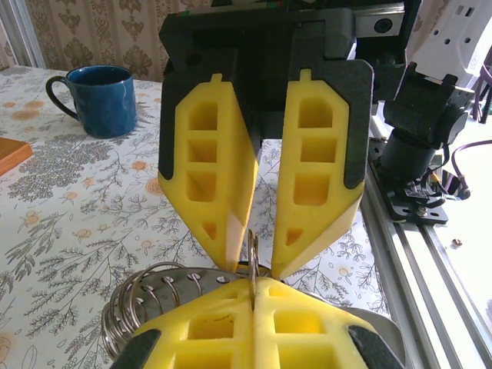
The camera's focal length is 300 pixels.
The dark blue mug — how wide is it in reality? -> I'd estimate 4.6 in.
